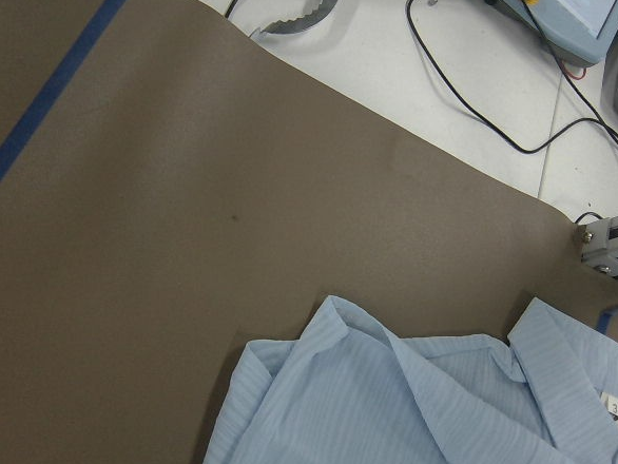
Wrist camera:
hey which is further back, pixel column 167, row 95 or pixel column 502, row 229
pixel column 502, row 229
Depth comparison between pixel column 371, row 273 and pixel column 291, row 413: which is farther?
pixel column 371, row 273
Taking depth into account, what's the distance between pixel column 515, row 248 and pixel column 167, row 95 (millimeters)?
258
